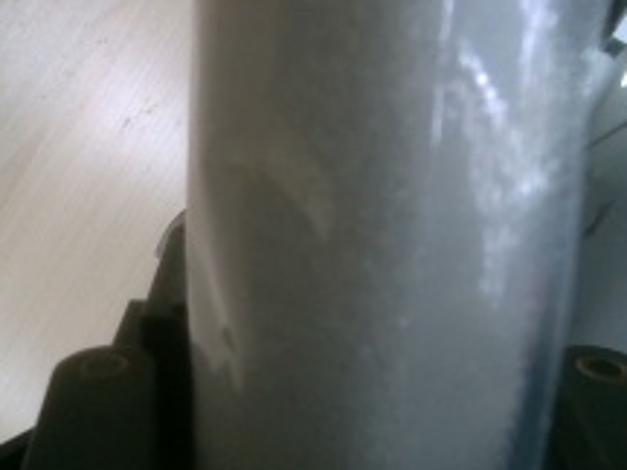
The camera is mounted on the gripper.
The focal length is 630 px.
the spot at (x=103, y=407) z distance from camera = 0.068m.
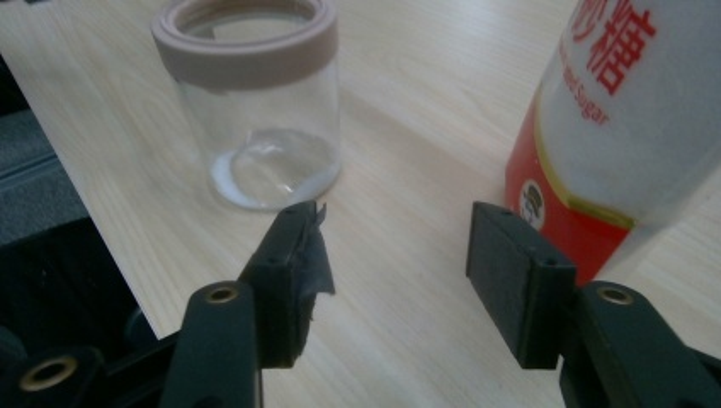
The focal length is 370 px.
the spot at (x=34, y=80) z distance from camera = 0.298m.
